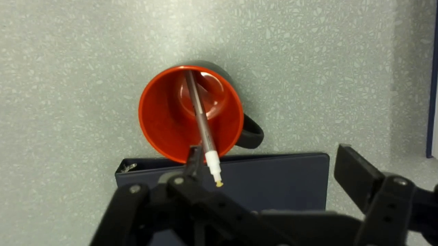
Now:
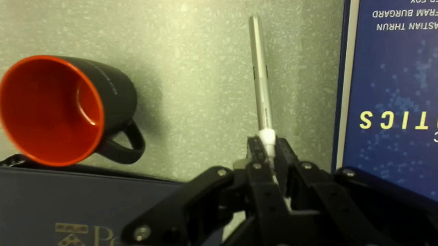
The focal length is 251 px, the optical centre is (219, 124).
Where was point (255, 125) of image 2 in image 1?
[351, 89]
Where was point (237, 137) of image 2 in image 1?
[334, 104]
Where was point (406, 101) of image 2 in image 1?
out of view
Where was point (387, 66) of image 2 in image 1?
out of view
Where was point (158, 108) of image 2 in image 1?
[253, 91]
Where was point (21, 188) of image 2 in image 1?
hidden
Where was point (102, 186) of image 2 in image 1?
hidden
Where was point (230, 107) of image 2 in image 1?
[325, 77]
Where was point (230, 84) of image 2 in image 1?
[324, 54]
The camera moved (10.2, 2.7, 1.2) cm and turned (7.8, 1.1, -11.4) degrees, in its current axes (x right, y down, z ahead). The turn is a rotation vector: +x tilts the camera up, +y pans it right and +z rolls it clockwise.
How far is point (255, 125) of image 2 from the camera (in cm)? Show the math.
Match in image 1: (351, 89)
Lens distortion: small
Corrected for the turn = (351, 89) rotated by (-7.8, -1.1, 11.4) degrees = (345, 149)
Disparity in x = 345 - 255 = 90 px
Pixels from centre = 345 - 219 = 126 px
Depth = (focal length * move right - pixels from centre * move ahead) / disparity = (251 * 10.2 - 126 * 1.2) / 90 = (2560.2 - 151.2) / 90 = 2409 / 90 = 26.8 cm
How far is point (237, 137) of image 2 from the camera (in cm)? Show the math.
Match in image 1: (334, 104)
Lens distortion: small
Corrected for the turn = (334, 104) rotated by (-7.8, -1.1, 11.4) degrees = (327, 161)
Disparity in x = 327 - 237 = 90 px
Pixels from centre = 327 - 219 = 108 px
Depth = (focal length * move right - pixels from centre * move ahead) / disparity = (251 * 10.2 - 108 * 1.2) / 90 = (2560.2 - 129.6) / 90 = 2430.6 / 90 = 27.0 cm
